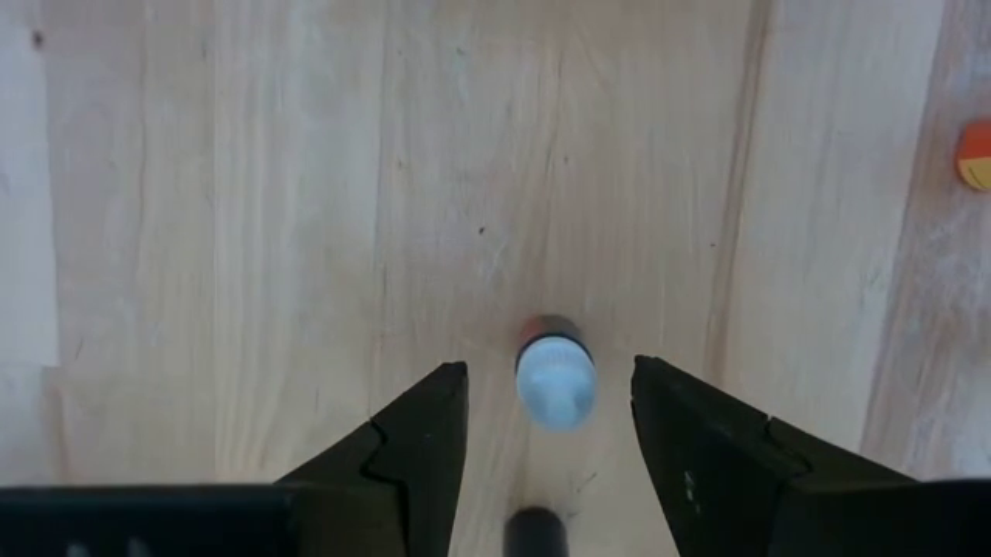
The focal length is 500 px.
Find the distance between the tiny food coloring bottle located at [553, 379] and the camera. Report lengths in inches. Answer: 4.2
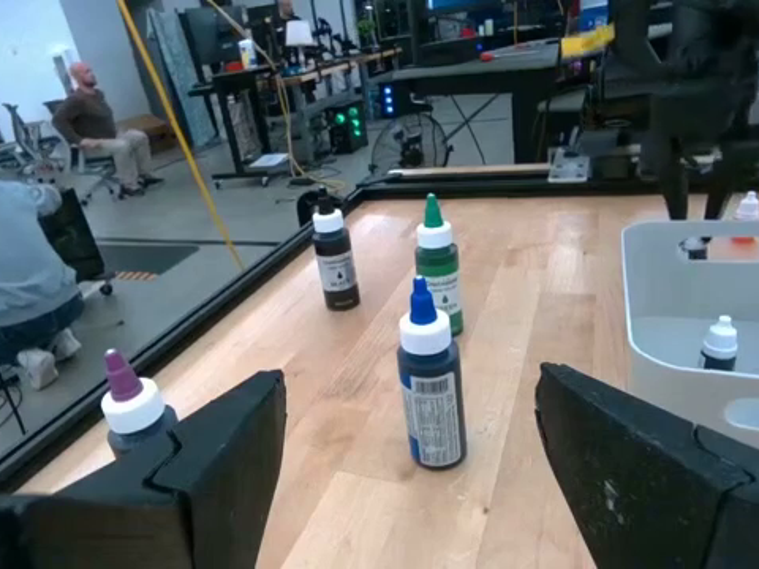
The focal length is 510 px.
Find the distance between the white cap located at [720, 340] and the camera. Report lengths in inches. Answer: 12.2
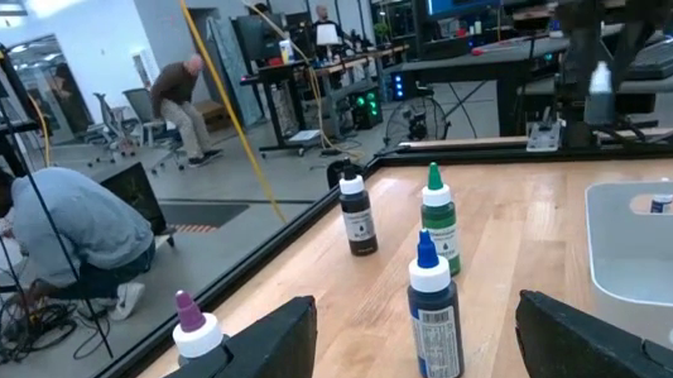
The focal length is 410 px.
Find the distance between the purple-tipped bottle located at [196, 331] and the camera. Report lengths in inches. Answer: 10.0
